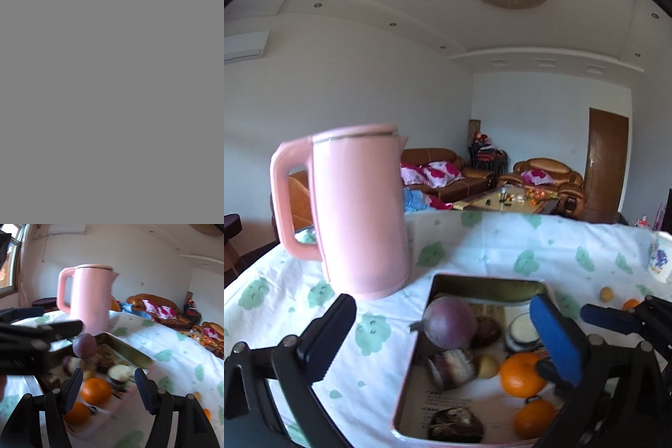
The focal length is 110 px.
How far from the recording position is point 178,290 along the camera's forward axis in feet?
10.052

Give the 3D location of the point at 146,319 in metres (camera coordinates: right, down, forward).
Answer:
(0.136, -0.067, 0.396)

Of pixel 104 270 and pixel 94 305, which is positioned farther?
pixel 94 305

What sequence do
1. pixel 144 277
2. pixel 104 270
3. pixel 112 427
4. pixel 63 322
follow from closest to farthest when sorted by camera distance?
pixel 63 322 < pixel 112 427 < pixel 104 270 < pixel 144 277

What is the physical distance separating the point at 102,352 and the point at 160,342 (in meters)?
0.196

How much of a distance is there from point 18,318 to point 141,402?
24.8 cm

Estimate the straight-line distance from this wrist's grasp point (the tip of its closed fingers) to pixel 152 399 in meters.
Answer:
0.072

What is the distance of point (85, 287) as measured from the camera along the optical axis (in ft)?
0.894

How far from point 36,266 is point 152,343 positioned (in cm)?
252.2

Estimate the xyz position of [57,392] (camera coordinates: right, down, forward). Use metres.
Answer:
(-0.040, 0.041, 0.062)

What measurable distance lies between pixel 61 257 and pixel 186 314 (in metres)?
4.167

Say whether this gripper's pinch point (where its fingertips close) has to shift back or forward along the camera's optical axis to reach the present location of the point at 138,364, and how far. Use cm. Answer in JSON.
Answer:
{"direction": "forward", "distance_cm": 10.8}

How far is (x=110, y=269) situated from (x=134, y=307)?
213.1cm

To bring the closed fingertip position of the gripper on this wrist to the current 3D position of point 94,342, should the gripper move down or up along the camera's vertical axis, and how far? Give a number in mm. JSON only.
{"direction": "up", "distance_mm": 33}

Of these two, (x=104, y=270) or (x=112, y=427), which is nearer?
(x=112, y=427)

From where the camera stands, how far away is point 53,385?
0.131 m

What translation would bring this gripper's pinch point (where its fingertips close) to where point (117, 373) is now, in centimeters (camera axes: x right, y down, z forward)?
(1.3, 1.7, 4.2)

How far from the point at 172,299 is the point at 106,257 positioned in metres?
2.613

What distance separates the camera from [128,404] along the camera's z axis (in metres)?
0.153

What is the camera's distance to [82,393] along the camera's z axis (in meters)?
0.136

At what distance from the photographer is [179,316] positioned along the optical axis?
2895mm

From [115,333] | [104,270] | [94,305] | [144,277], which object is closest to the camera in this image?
[104,270]

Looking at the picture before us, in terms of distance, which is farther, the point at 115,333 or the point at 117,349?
the point at 115,333

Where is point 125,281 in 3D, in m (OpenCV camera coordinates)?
(0.347, -1.373, 2.396)

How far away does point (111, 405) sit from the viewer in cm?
14.6

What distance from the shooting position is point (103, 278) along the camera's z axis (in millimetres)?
268

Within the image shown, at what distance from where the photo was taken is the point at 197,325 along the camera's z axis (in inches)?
98.22
